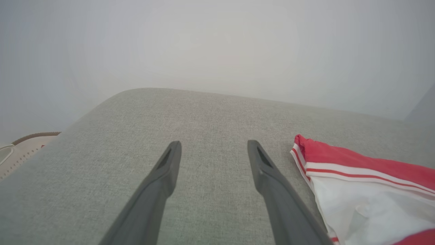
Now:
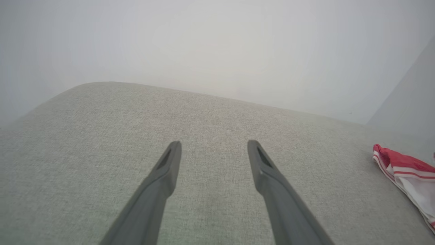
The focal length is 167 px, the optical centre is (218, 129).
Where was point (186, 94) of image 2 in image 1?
[217, 96]
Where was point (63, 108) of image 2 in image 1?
[112, 114]
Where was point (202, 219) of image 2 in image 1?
[250, 214]
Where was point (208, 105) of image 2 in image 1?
[240, 107]
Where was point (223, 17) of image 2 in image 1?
[250, 19]
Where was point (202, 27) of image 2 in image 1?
[228, 30]
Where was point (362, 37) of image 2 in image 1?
[397, 28]
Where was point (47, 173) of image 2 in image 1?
[109, 171]
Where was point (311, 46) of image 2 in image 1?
[342, 40]
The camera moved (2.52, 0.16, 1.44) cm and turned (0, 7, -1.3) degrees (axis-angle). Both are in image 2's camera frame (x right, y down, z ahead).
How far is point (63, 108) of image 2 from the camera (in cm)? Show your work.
Same point in image 1: (112, 114)
Lens distortion: too large to triangulate
Depth ≈ 27.2 cm
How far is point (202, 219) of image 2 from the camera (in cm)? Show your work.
Same point in image 1: (250, 214)
Lens distortion: small
With the camera's turn undone = (250, 214) rotated by (0, -7, 1.3) degrees = (227, 213)
Disparity in x = 227 − 202 = 25 px
Pixels from centre = 227 − 218 = 9 px
Depth = (focal length × move right − pixels from centre × move ahead) ÷ disparity = (167 × 2.52 − 9 × 1.44) ÷ 25 = (420.84 − 12.96) ÷ 25 = 407.88 ÷ 25 = 16.3 cm
